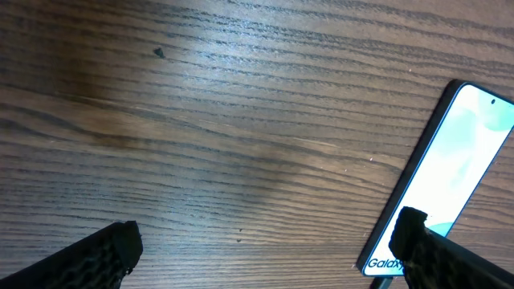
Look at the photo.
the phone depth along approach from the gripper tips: 9.3 centimeters
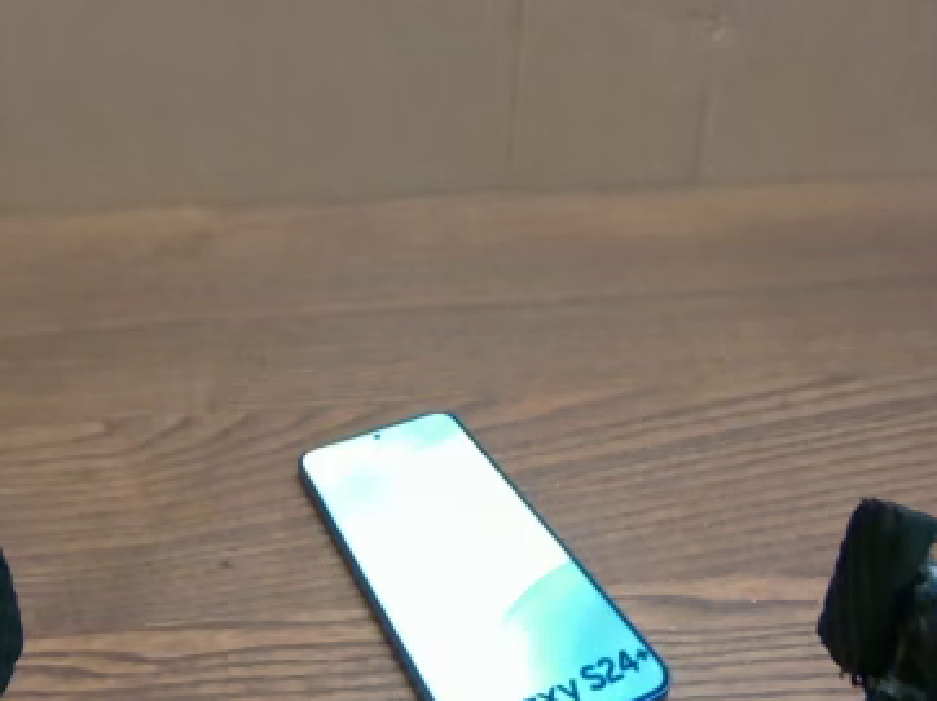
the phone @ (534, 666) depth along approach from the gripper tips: 12.0 centimeters
